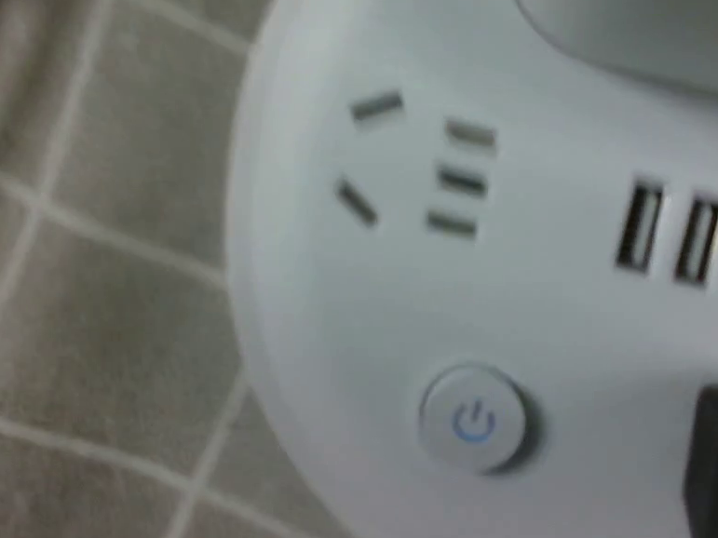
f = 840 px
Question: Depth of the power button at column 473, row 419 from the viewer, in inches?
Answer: 5.0 inches

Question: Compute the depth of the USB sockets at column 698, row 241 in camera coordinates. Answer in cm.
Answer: 12.7 centimeters

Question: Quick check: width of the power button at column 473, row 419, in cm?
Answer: 1.6 centimeters

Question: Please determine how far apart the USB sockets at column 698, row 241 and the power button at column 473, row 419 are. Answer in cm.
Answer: 4.3 centimeters

